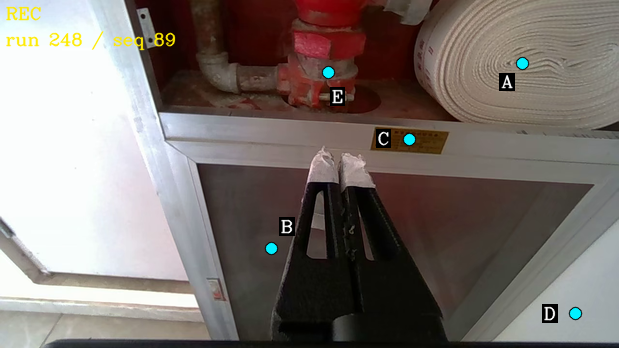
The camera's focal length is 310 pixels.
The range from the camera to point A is 36.6cm.
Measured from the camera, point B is 55.4cm away.
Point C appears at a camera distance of 38.9cm.
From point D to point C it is 46.6cm.
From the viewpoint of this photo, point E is 38.9cm away.
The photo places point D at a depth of 54.3cm.
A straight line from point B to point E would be 31.9cm long.
